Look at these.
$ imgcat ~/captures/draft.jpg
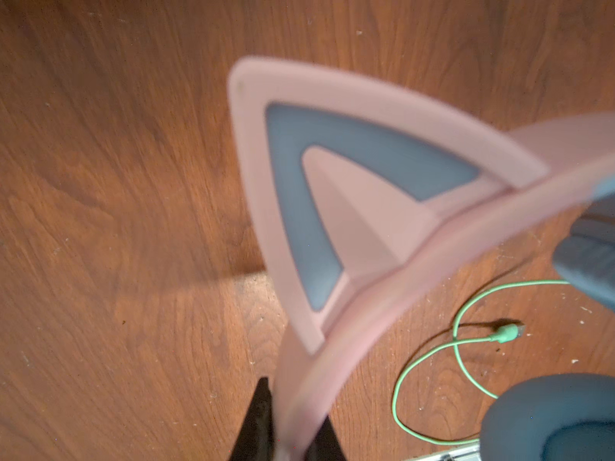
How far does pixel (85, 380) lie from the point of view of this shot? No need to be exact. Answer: Maybe 18 centimetres.
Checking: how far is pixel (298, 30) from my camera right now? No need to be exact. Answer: About 13 centimetres from the camera.
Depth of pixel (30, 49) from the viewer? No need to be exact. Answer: Estimated at 11 centimetres.
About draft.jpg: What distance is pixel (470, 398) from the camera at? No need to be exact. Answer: Estimated at 28 centimetres.
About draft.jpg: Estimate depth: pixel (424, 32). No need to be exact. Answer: Roughly 14 centimetres.
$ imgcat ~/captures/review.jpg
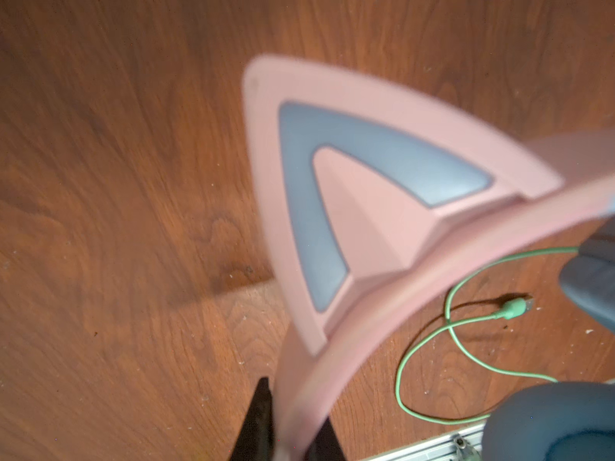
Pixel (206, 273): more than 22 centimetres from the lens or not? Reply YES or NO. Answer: NO
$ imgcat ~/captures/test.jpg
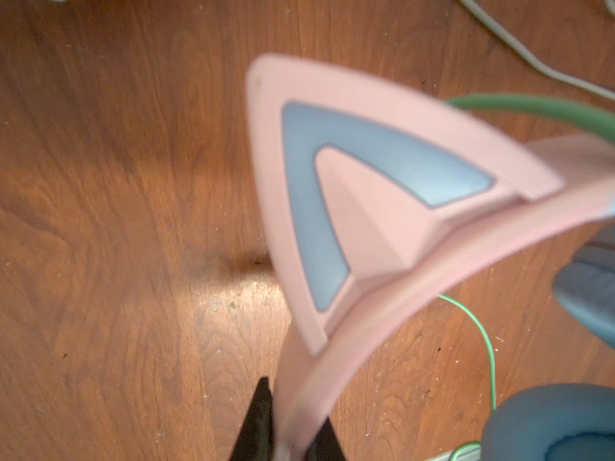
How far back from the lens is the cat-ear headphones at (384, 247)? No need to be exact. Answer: Its depth is about 6 centimetres.
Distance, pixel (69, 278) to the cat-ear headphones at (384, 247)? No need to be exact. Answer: Close to 17 centimetres.
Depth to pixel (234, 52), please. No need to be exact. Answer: Maybe 13 centimetres.
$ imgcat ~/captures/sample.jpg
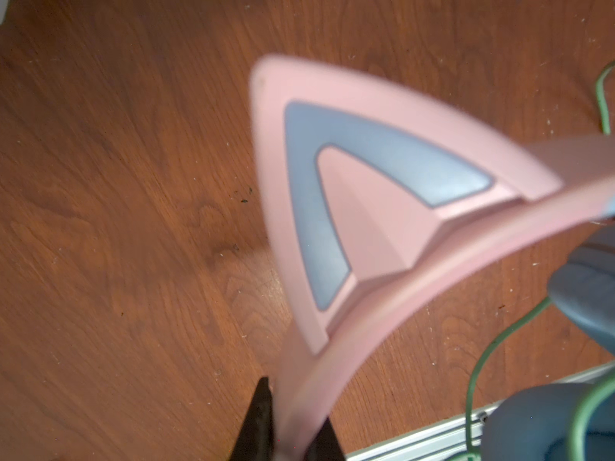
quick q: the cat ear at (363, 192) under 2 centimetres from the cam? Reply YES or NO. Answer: NO
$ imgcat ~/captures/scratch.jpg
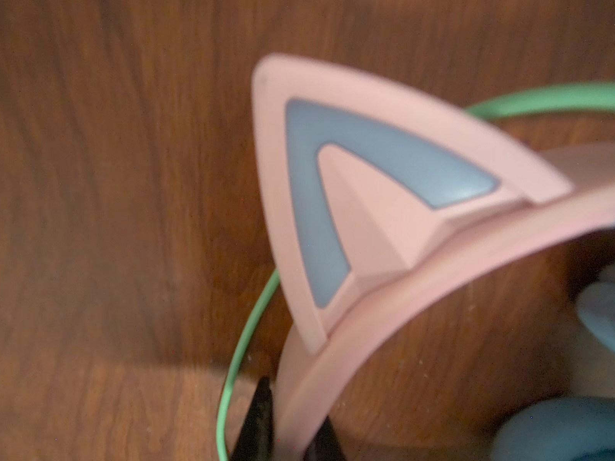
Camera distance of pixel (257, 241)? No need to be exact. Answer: That's 8 centimetres.
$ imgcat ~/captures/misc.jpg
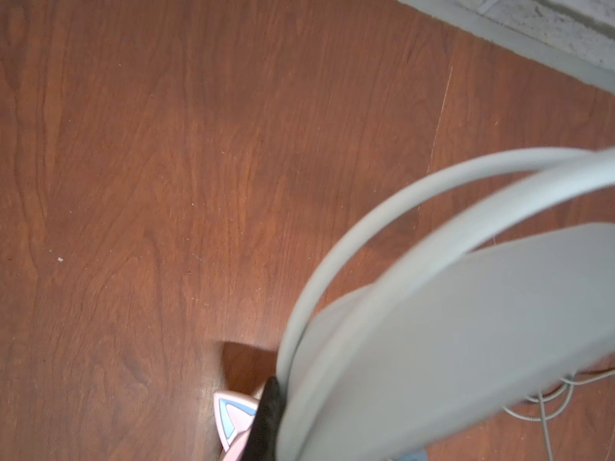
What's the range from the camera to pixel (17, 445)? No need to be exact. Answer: I'd say 20 centimetres.
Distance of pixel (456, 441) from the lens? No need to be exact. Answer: The depth is 30 centimetres.
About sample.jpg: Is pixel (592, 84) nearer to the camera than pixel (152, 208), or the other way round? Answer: Pretty sure it's pixel (152, 208).
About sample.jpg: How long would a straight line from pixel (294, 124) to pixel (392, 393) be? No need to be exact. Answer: It's about 31 centimetres.
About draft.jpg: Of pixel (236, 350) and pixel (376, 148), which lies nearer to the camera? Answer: Going with pixel (376, 148).
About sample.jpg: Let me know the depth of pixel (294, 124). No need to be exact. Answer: It's roughly 4 centimetres from the lens.
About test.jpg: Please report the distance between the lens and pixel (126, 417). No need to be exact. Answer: Roughly 17 centimetres.
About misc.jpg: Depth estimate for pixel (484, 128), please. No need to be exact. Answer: Approximately 29 centimetres.
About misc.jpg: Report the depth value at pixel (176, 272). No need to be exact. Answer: Estimated at 22 centimetres.
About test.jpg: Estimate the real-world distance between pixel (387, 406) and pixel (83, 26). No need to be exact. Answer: ~36 centimetres
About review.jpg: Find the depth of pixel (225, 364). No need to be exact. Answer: I'd estimate 19 centimetres.
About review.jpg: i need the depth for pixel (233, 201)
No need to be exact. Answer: Pixel (233, 201) sits about 14 centimetres away.
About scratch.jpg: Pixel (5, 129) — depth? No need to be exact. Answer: 6 centimetres.
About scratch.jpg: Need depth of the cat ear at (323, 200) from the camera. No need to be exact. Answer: Depth: 5 centimetres.
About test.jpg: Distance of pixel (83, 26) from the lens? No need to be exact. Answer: Pixel (83, 26) sits about 11 centimetres away.
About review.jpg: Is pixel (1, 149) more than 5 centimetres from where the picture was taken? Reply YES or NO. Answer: YES
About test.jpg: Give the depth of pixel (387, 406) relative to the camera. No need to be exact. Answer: Roughly 28 centimetres.
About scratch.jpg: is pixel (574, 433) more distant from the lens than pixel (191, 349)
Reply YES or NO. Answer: YES
